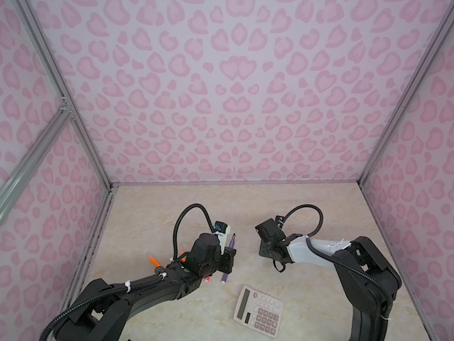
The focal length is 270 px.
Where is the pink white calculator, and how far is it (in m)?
(261, 311), 0.844 m
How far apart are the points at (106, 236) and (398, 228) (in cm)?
115.5
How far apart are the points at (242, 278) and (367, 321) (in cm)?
44.4
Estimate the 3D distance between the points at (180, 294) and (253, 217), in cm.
55.7
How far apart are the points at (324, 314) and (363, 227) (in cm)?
41.5
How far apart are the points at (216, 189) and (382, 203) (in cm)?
71.9
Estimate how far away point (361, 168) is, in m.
1.211
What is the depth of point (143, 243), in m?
1.039
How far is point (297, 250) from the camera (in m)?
0.688
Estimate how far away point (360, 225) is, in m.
1.083
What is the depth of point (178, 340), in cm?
81.5
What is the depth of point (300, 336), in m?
0.819
